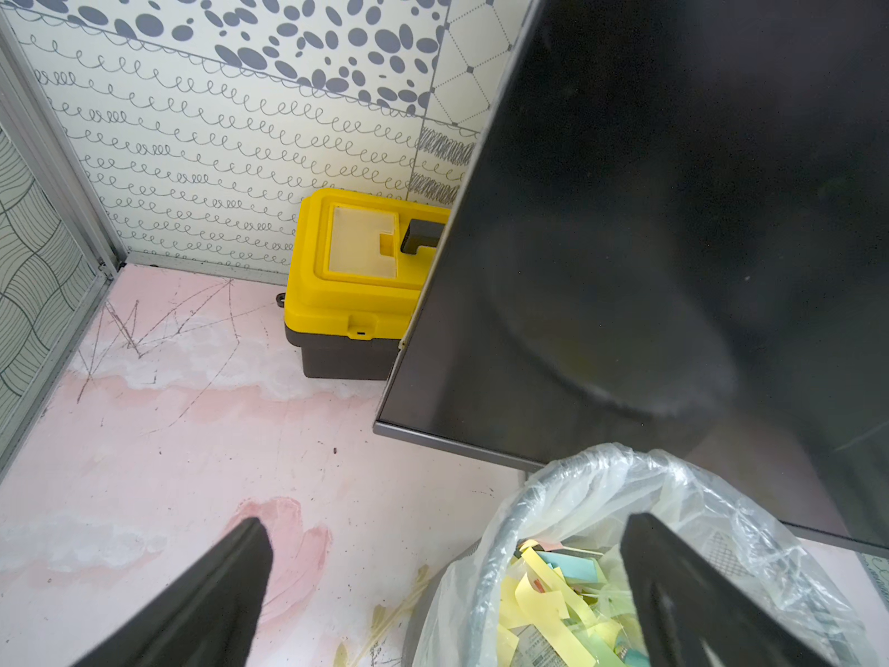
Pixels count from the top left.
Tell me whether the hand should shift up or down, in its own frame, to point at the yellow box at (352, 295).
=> down
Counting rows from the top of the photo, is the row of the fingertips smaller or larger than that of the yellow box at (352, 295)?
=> larger
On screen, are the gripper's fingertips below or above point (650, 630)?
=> above
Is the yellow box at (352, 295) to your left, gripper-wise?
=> yes
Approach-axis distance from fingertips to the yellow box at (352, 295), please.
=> 27.6cm
